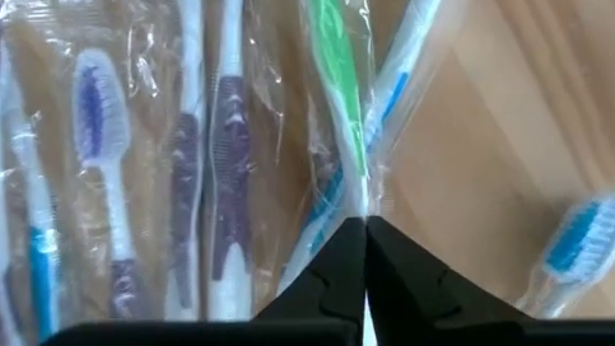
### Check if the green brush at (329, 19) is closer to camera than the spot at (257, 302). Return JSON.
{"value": true}

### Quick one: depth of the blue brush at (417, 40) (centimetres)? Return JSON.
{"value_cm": 11.2}

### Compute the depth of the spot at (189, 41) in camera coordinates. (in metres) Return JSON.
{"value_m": 0.117}

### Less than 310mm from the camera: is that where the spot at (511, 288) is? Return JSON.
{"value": true}

